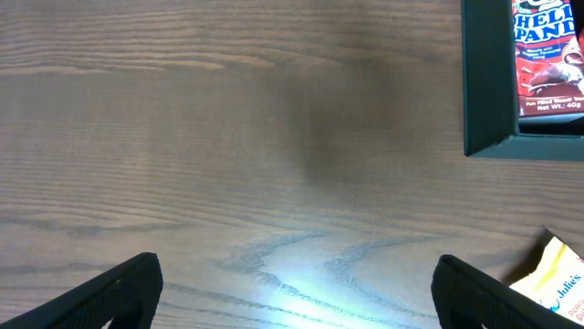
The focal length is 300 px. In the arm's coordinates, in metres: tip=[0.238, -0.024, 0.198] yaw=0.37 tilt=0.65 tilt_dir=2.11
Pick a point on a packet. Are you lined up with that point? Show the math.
Packet: at (552, 286)
Going straight down, the gripper lands at: (319, 236)
Gap right in the picture ≈ 0.197 m
Gap up in the picture ≈ -0.038 m
Picture right, in the arm's axes = (cos(yaw), sin(yaw)) = (cos(0.37), sin(0.37)) = (0.932, 0.362)
Picture up, in the arm's axes = (-sin(yaw), cos(yaw)) = (-0.362, 0.932)
Move = gap right × picture right + gap up × picture up = 0.197 × (0.932, 0.362) + (-0.038) × (-0.362, 0.932) = (0.197, 0.036) m
Goal = tip + move = (0.238, -0.024) + (0.197, 0.036) = (0.435, 0.012) m
Length of the move = √(0.197² + 0.036²) = 0.200 m
Lined up (within 0.02 m)? 0.200 ≥ 0.02, so no
